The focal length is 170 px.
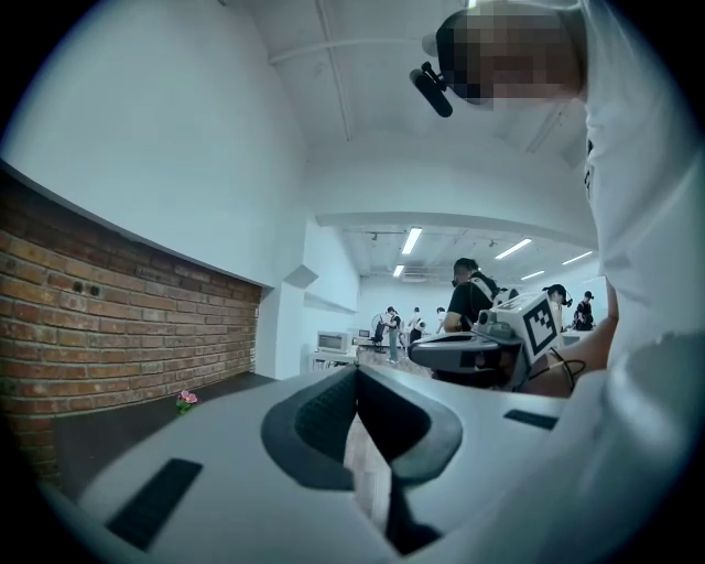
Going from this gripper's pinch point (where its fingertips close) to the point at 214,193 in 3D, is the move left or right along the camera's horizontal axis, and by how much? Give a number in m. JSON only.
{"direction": "left", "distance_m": 0.704}

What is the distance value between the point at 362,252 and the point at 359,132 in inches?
115.51

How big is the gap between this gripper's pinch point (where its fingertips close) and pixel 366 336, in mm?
4282

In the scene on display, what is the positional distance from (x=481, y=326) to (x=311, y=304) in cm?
228.1

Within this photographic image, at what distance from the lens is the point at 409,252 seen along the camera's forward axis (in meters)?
3.974

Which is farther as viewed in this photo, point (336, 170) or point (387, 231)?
point (387, 231)

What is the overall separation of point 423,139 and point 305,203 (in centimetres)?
155.2

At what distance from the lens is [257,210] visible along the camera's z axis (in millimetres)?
981

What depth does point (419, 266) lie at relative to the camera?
472.6 centimetres

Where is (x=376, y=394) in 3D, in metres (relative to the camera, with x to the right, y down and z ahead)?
(0.013, 0.062, 0.081)

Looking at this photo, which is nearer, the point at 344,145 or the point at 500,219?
the point at 500,219

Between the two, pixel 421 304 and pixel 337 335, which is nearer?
pixel 337 335

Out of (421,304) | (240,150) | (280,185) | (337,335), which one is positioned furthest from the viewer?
(421,304)

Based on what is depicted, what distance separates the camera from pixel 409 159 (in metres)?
1.451

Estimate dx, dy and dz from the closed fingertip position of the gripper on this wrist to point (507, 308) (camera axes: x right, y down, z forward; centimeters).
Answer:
(20.5, -1.7, 7.0)

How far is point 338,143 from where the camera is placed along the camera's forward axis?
160.5 centimetres

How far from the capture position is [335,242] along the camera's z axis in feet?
9.645

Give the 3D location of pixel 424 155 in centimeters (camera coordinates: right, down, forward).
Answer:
(76.0, -135.7, 143.8)

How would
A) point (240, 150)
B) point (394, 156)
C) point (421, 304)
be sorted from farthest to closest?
point (421, 304) → point (394, 156) → point (240, 150)

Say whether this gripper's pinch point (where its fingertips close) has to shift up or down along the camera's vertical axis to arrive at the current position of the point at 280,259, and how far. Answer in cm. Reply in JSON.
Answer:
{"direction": "up", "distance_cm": 24.4}

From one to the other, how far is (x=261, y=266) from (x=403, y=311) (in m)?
4.268

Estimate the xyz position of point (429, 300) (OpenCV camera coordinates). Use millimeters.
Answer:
(2224, 504, 4621)

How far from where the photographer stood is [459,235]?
3189 mm

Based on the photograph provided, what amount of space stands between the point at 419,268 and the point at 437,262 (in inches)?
22.83

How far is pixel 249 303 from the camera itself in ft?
3.694

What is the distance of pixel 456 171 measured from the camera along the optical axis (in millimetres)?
1366

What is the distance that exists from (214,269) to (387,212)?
1.337 meters
